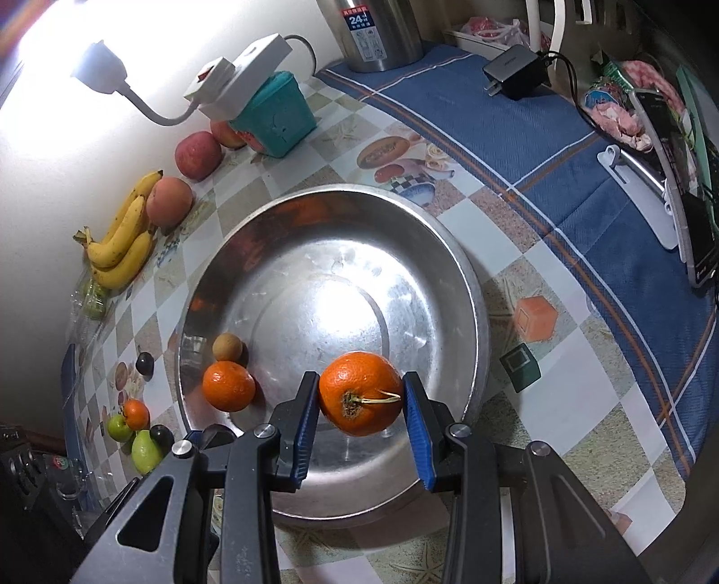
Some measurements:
Q: Depth of the spot at column 500, row 130 from the viewer?
A: 9.2 cm
B: 19.6 cm
A: B
Q: How far back is the spot at column 148, row 334 relative to the spot at column 294, row 257, as seen by the camera?
A: 13.6 cm
B: 5.3 cm
C: 8.5 cm
A: B
Q: Quick one: depth of the spot at column 237, row 248?
A: 200.9 cm
B: 21.7 cm
C: 45.5 cm
D: 95.6 cm
A: B
Q: How far away from the viewer does the spot at column 152, row 357 sit?
A: 25.6 cm
B: 12.0 cm
A: A
Q: Which is nearest the camera out of the spot at column 520, row 463 and the spot at column 411, row 415?
A: the spot at column 411, row 415
B: the spot at column 520, row 463
A: B
Q: Give an estimate of the distance between the spot at column 411, row 415 and the spot at column 148, row 334.
A: 33.7 cm
B: 20.7 cm
C: 12.8 cm
D: 7.9 cm
A: A
Q: How far is the spot at column 294, row 257 to the spot at column 152, row 357?
A: 21.8 cm
B: 13.0 cm
A: A
